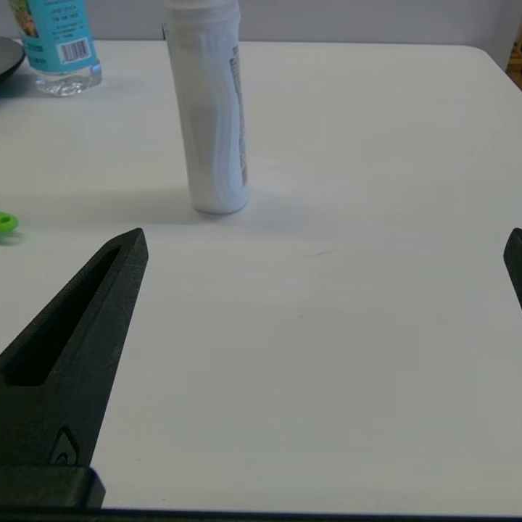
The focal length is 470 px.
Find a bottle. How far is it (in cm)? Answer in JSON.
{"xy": [201, 27], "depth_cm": 25.5}
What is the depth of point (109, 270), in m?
0.107
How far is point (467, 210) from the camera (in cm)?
34.8
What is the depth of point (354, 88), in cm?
51.7
